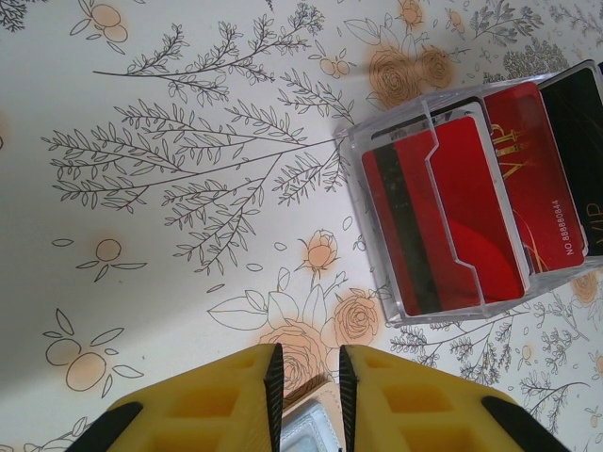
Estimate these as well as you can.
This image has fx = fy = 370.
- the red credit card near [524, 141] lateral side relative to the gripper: right
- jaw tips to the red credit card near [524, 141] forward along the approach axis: 10.5 centimetres
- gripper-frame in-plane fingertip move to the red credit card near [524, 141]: right by 10.3 centimetres and up by 3.2 centimetres
